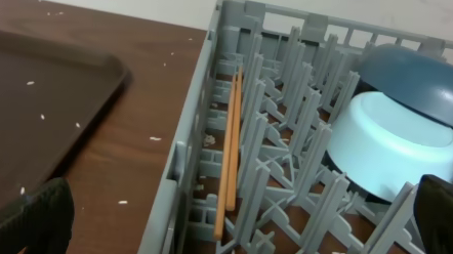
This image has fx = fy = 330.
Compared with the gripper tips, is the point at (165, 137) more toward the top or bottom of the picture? top
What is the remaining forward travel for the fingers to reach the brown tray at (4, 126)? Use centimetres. 19.9
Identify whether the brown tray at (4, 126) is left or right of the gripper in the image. left
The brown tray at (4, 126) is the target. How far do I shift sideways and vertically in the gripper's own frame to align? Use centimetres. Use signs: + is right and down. (-23.4, 9.9)
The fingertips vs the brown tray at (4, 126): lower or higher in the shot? lower
